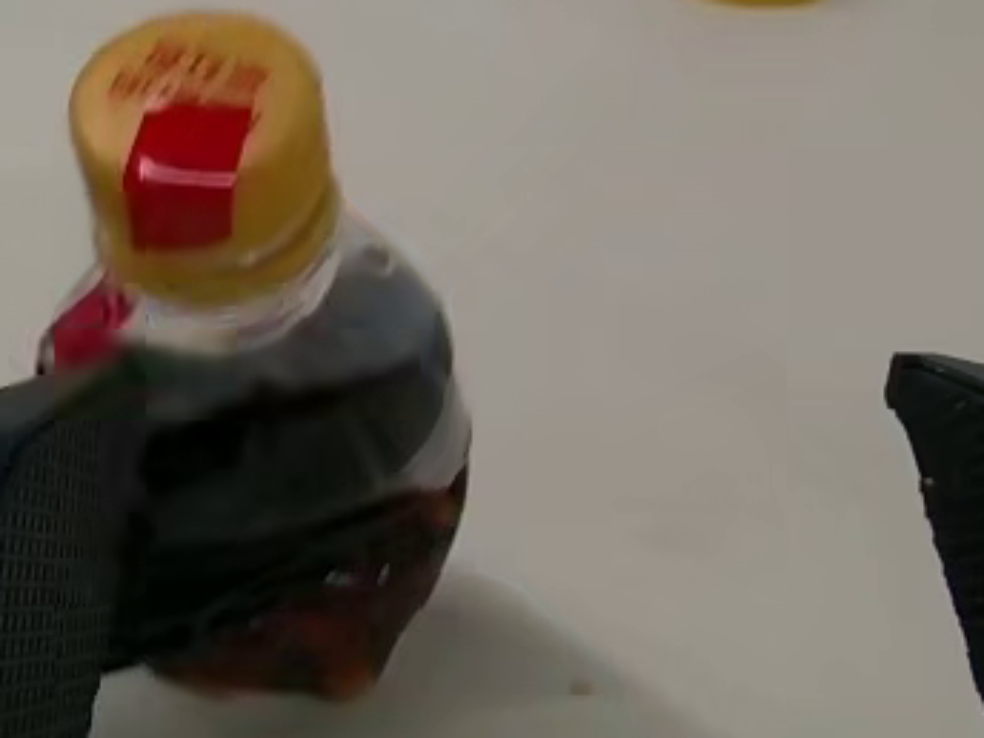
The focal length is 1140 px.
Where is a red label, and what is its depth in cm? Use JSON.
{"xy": [187, 141], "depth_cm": 12.0}
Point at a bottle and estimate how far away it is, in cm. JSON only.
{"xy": [290, 347], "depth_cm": 14.7}
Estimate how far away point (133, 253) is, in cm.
12.7
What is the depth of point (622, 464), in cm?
30.2
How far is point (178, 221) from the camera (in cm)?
12.2
